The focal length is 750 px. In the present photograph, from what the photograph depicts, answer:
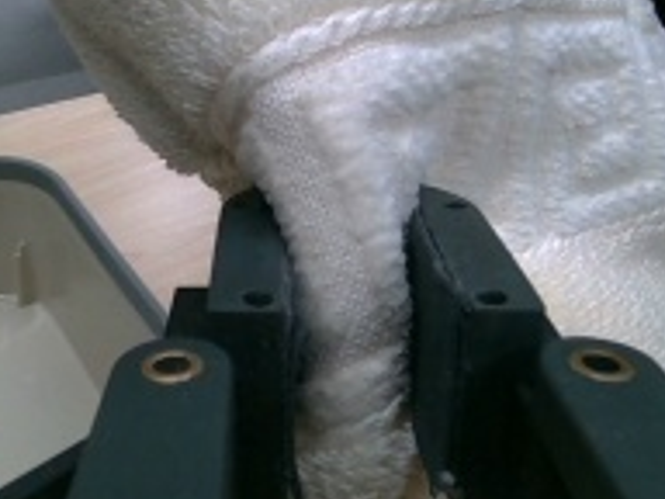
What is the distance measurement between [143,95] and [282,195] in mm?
29

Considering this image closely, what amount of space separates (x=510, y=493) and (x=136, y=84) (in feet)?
0.233

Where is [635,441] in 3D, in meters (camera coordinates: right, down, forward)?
(0.024, 0.015, 0.063)

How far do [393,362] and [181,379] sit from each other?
0.033 meters

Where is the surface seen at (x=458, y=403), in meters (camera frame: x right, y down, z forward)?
(0.013, 0.016, 0.081)

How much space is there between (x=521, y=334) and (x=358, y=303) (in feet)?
0.068

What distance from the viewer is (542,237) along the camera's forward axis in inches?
4.79

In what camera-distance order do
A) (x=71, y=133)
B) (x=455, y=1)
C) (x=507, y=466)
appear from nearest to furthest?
(x=507, y=466) < (x=455, y=1) < (x=71, y=133)

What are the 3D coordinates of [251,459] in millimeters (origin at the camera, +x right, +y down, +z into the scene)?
(-9, 22, 80)

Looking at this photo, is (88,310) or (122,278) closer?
(122,278)

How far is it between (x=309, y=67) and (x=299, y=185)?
15mm

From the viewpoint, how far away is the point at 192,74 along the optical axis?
0.304ft

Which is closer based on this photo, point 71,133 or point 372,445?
point 372,445

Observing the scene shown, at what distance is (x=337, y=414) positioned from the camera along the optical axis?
9.1 cm

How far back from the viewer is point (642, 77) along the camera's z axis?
0.435ft

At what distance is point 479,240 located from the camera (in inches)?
3.55

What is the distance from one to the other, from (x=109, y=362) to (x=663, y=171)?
27.6 cm

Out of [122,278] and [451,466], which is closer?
[451,466]

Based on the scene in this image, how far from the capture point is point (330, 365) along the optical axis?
0.092m

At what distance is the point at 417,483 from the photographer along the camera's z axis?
95mm

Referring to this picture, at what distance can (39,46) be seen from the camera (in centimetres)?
183.8

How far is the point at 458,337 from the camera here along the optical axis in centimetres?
7.9

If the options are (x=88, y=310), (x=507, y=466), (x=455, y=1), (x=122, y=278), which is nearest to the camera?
(x=507, y=466)
